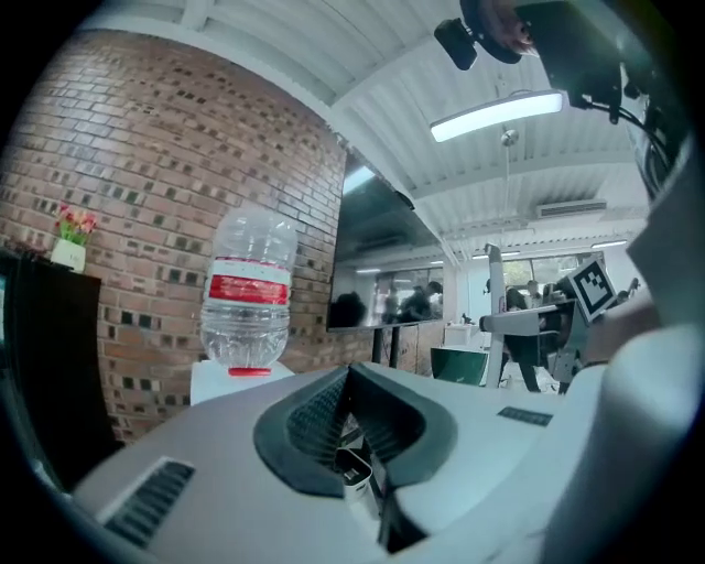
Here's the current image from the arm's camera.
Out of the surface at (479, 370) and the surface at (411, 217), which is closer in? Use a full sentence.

Looking at the surface at (479, 370) and the surface at (411, 217), the camera sits closer to the surface at (411, 217).

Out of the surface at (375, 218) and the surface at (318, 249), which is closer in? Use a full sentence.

Looking at the surface at (375, 218) and the surface at (318, 249), the camera sits closer to the surface at (375, 218).

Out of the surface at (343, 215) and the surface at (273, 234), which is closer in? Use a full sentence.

Looking at the surface at (343, 215) and the surface at (273, 234), the camera sits closer to the surface at (273, 234).

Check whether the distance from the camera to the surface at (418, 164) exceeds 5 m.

no

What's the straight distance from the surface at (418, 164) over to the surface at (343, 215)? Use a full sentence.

The distance separating the surface at (418, 164) and the surface at (343, 215) is roughly 2.150 m.

